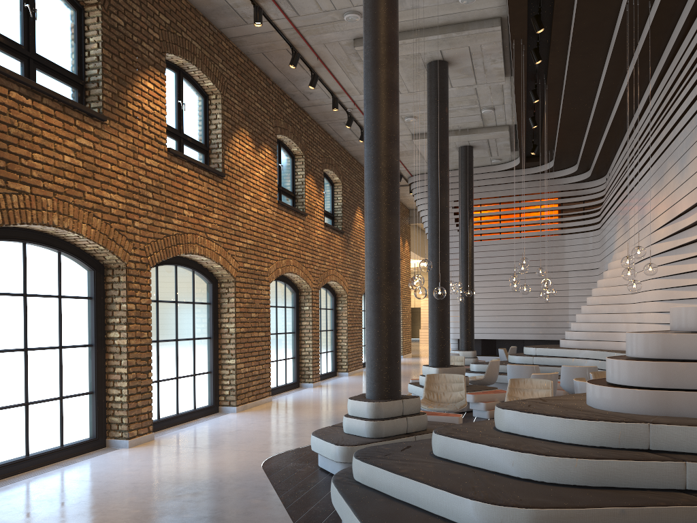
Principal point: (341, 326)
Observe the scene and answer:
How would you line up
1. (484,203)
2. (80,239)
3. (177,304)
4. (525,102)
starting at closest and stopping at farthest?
(80,239), (177,304), (525,102), (484,203)

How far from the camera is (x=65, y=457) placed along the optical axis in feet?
22.0

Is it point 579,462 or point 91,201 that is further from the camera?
point 91,201

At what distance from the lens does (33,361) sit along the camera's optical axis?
6352 millimetres

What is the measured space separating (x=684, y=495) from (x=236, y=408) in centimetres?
762

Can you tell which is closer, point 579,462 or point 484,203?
point 579,462

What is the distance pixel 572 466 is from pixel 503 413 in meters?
0.79

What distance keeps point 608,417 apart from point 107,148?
6.04 m

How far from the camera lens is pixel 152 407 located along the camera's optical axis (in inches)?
305

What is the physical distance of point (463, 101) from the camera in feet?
41.7

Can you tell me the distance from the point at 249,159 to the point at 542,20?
204 inches

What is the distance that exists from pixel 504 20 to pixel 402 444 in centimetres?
754

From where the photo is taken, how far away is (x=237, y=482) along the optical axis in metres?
5.71

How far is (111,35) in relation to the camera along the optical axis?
23.0 ft

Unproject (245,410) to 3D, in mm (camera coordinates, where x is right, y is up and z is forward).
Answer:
(-1637, -1438, 10215)

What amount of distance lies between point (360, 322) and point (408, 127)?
5777 mm

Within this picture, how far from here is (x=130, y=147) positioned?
734 cm

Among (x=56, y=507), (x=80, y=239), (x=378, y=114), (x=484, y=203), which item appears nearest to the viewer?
(x=56, y=507)

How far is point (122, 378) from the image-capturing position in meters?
7.32

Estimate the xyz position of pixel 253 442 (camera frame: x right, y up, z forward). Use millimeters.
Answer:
(-1105, -1463, 7538)

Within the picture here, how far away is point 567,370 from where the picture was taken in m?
9.83

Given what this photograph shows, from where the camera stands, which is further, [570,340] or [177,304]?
[570,340]

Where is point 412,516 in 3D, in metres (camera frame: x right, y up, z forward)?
(0.42, -1.13, 3.55)
